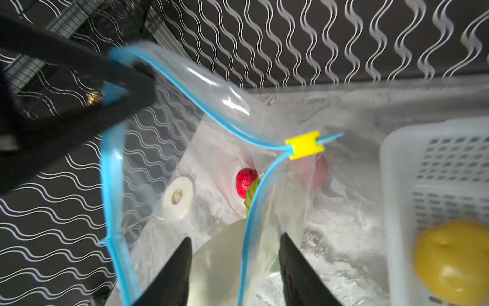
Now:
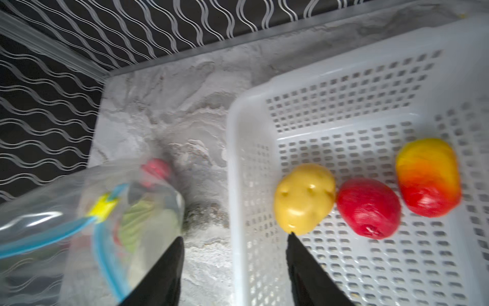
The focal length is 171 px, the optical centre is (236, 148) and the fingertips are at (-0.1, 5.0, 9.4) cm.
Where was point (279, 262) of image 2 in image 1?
out of view
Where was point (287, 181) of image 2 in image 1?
[443, 232]
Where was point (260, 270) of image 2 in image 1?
out of view
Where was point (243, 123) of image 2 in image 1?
[398, 156]
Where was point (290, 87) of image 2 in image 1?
[469, 132]
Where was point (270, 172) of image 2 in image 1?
[405, 217]
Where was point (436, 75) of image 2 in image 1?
out of view
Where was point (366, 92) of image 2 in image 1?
out of view
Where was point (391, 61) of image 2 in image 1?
out of view
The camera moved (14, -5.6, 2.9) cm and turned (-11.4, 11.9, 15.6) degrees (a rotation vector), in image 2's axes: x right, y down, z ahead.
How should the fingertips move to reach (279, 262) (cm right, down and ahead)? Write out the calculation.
Same point in image 1: out of view, so can't triangulate
Depth by eye ≈ 23.5 cm
Right of the camera ≈ 5.9 cm
Down from the camera ≈ 14.7 cm
Offset = (right, down, depth) − fingertips = (5.9, 14.7, 23.5) − (-0.1, 5.0, 9.4) = (6.0, 9.7, 14.1) cm
Between the fingers? no
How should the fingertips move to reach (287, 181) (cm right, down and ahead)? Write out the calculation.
Same point in image 1: (443, 232)
Lens distortion: small
Without the rotation = (443, 232) rotated by (11.4, -11.9, -15.6) degrees = (374, 142)
Disparity in x = 374 − 287 = 87 px
Pixels from centre = 374 − 236 = 138 px
Depth = (focal length × move right − pixels from centre × move ahead) / disparity = (171 × 14 − 138 × 2.9) / 87 = (2394 − 400.2) / 87 = 1993.8 / 87 = 22.9 cm
Right of the camera ≈ 6.9 cm
Down from the camera ≈ 4.1 cm
Offset = (right, down, depth) − fingertips = (6.9, 4.1, 22.9) − (-0.1, 5.0, 9.4) = (7.0, -0.9, 13.5) cm
Between the fingers? no
